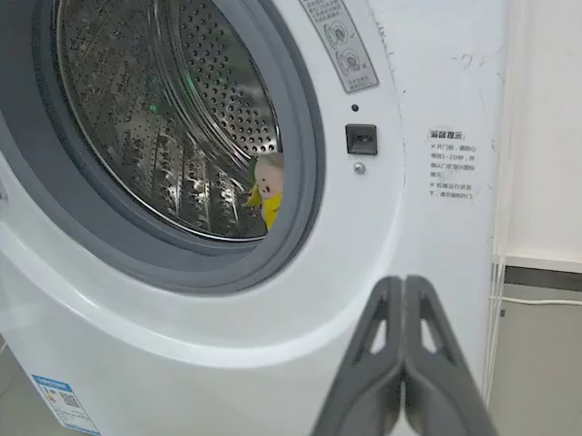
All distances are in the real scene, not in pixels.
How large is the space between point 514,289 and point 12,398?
91.8 centimetres

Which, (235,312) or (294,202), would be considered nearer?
(294,202)

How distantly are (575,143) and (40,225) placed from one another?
0.754 metres

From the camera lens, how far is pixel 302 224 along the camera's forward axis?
40.0cm

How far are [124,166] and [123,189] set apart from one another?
27mm

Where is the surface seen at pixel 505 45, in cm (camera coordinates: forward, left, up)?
(25.8, -11.9, 9.8)

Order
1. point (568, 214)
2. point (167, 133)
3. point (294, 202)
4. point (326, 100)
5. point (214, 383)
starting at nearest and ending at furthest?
point (326, 100)
point (294, 202)
point (214, 383)
point (167, 133)
point (568, 214)

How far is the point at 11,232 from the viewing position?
58.2cm

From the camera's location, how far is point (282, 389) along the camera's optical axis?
0.489 m

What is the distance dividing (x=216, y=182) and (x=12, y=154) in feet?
0.626

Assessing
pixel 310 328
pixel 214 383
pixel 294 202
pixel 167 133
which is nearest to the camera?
pixel 294 202

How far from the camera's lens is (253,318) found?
1.586 feet

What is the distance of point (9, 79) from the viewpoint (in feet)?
1.646

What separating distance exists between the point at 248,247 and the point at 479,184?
0.289 m

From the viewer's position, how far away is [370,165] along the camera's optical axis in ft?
1.143

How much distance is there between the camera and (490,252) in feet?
1.038

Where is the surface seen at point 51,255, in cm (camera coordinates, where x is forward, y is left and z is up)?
(57.7, 25.7, -4.3)

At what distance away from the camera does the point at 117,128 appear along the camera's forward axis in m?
0.589

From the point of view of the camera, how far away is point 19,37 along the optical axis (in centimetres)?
49.8

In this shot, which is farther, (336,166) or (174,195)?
(174,195)

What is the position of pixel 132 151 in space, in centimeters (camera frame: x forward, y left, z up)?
(59.8, 17.6, 7.4)

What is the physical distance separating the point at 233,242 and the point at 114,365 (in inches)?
8.31

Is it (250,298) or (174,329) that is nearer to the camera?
(250,298)
